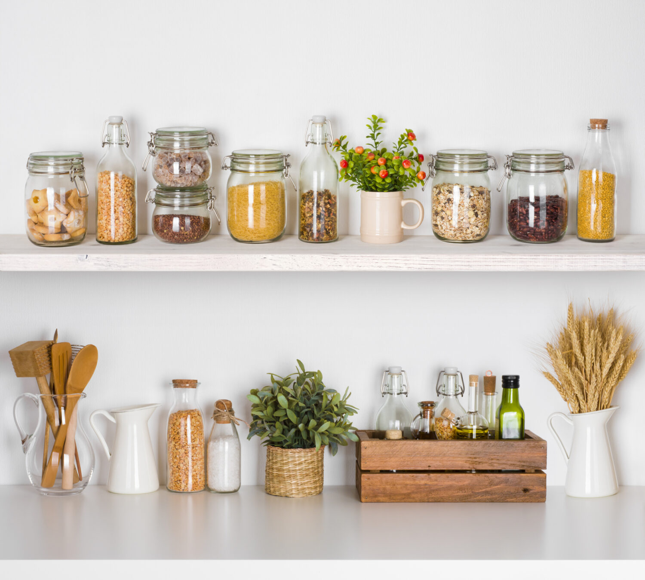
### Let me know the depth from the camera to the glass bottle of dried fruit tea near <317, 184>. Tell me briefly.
It's roughly 2.0 m from the lens.

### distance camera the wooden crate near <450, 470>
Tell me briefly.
That's 2.1 m.

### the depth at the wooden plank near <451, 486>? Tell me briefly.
2.1 m.

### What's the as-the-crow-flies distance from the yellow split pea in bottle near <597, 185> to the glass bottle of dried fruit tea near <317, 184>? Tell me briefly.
That's roughly 0.5 m.

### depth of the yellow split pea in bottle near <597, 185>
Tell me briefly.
Its depth is about 2.0 m.

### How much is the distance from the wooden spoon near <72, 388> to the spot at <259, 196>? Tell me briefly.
My estimate is 0.5 m.

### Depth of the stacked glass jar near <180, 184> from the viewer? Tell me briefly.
Looks like 2.0 m.

